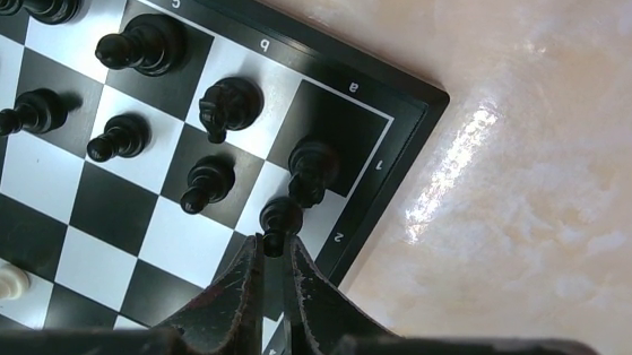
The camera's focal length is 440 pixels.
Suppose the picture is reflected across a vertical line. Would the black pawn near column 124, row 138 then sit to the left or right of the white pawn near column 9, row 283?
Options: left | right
left
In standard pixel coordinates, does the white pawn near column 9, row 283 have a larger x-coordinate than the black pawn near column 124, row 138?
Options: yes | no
no
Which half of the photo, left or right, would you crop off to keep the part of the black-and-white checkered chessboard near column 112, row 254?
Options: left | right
right
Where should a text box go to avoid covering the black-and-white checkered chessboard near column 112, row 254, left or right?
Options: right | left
right
